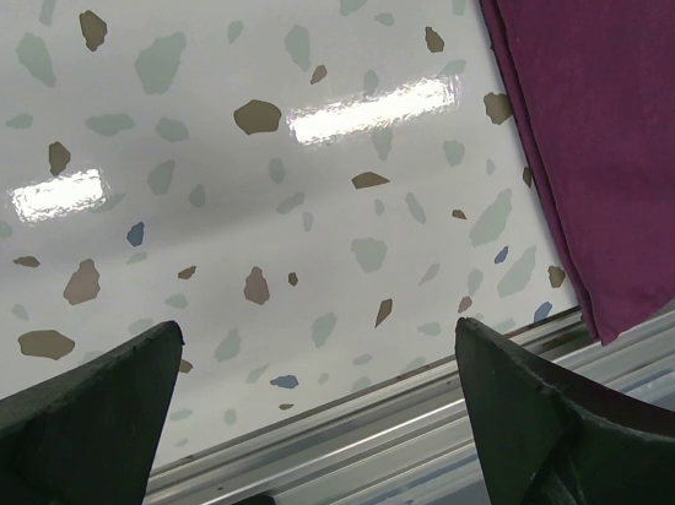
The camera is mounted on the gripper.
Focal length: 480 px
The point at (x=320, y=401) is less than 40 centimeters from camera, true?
Yep
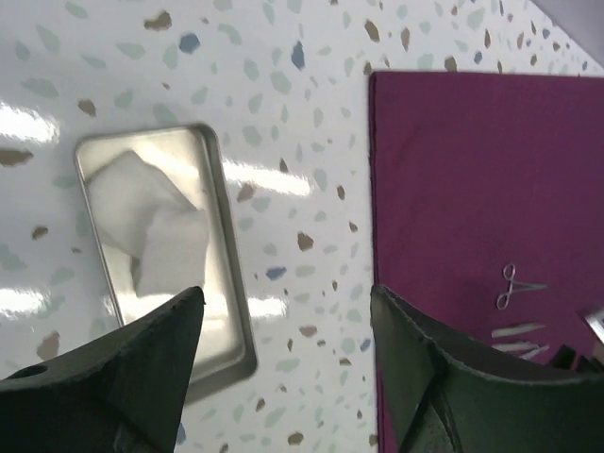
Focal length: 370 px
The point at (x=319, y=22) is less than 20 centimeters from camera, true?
Nope
